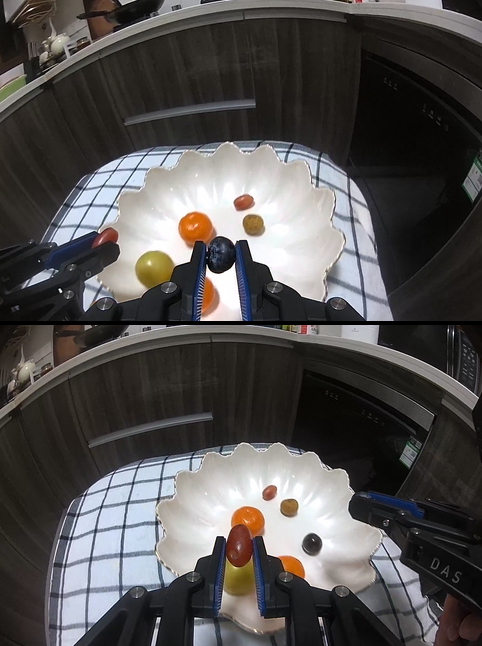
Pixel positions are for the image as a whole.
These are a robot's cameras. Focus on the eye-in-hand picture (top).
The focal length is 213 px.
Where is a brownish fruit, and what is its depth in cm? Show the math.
Location: (253, 225)
Opposite edges: (253, 213), (253, 236)
Size in pixels = 236 - 213 = 23 px
True size ≈ 2.8 cm
Distance = focal length * true size / size in pixels = 213 * 2.8 / 23 = 25.9 cm
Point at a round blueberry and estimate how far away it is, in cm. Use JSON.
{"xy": [221, 254], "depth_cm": 11.0}
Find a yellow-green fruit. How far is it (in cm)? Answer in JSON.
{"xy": [154, 268], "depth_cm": 21.2}
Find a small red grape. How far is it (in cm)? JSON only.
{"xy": [244, 202], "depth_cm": 29.7}
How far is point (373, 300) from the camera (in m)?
0.17
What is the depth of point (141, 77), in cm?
71.9
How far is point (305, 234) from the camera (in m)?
0.23
